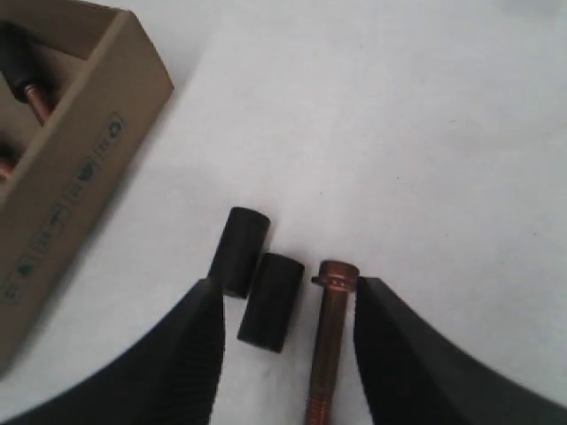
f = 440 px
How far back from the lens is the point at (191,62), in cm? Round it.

approximately 23 cm

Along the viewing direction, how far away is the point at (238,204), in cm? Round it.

approximately 20 cm

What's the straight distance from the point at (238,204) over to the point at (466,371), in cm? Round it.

approximately 14 cm

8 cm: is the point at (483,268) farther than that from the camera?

yes

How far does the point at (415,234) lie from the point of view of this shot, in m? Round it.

approximately 0.19 m

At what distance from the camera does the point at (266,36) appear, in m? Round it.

approximately 0.24 m

